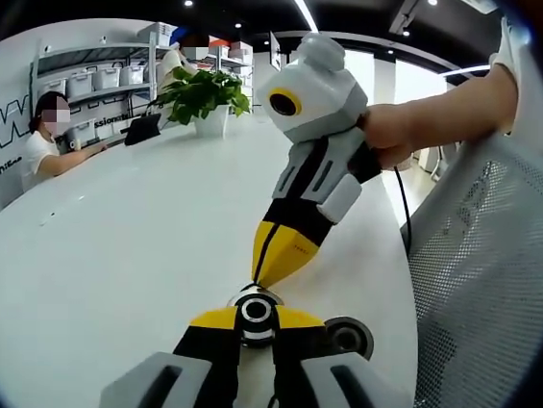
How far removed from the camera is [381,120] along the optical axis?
14.3 centimetres

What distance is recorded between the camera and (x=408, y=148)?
160 millimetres

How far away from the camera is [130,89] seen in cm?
165.0

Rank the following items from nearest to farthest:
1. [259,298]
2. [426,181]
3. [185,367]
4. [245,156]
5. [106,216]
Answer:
[185,367], [259,298], [106,216], [245,156], [426,181]

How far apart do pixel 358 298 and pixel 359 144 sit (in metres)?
0.12

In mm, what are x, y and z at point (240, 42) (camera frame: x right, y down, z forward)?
(-678, -3833, 3666)

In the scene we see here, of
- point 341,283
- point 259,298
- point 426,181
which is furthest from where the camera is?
point 426,181

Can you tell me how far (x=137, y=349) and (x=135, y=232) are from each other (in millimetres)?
160

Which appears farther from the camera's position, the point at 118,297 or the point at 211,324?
the point at 118,297

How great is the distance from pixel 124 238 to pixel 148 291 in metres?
0.10

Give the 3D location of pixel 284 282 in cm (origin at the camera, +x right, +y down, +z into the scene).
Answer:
(1.2, 6.8, 16.7)

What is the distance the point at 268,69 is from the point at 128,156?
5.42 meters

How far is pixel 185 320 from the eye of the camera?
12.6 centimetres

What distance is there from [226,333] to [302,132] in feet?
0.51

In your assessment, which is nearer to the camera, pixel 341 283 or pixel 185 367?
pixel 185 367

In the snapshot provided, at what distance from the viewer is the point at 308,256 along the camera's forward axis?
0.438ft

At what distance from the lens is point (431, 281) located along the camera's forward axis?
0.16m

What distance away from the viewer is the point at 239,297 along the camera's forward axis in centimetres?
12.9

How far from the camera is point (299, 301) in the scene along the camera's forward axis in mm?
149

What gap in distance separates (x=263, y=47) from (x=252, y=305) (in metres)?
6.30

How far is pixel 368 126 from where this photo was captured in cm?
14.4

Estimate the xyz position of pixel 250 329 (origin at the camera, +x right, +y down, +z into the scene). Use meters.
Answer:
(-0.013, 0.078, 0.109)

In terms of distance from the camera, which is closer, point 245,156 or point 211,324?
point 211,324
